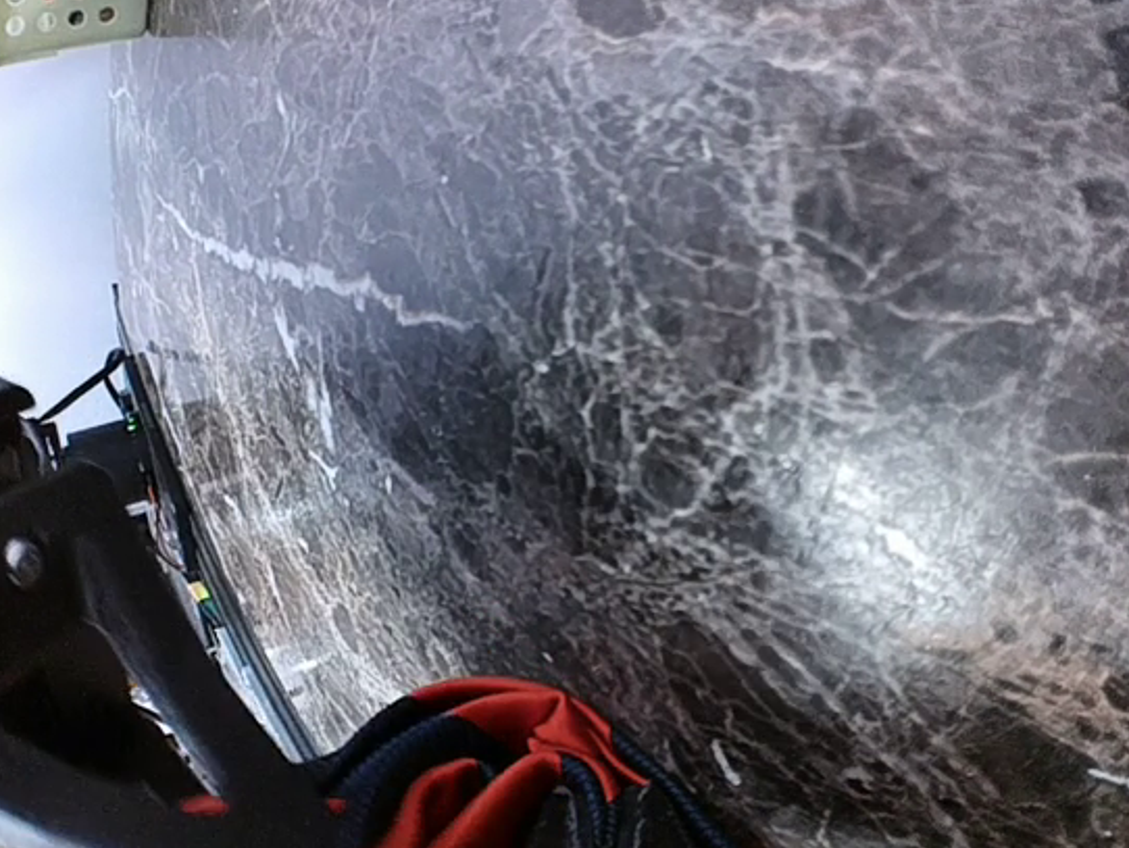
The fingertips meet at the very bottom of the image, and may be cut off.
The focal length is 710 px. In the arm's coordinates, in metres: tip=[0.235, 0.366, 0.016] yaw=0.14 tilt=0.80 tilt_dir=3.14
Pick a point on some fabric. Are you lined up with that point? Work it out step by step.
Fabric: at (488, 803)
Where the gripper would land, going straight down: (603, 817)
Error right in the image ≈ -0.009 m
Error up in the image ≈ 0.006 m
Image right, in the arm's axes = (cos(yaw), sin(yaw)) = (cos(0.14), sin(0.14)) = (0.990, 0.140)
Image up, in the arm's axes = (-sin(yaw), cos(yaw)) = (-0.140, 0.990)
Move = error right × image right + error up × image up = -0.009 × (0.990, 0.140) + 0.006 × (-0.140, 0.990) = (-0.010, 0.005) m
Goal = tip + move = (0.235, 0.366) + (-0.010, 0.005) = (0.225, 0.371) m
Distance to move = √((-0.010)² + 0.005²) = 0.011 m
Lined up (within 0.02 m)? 0.011 < 0.02, so yes
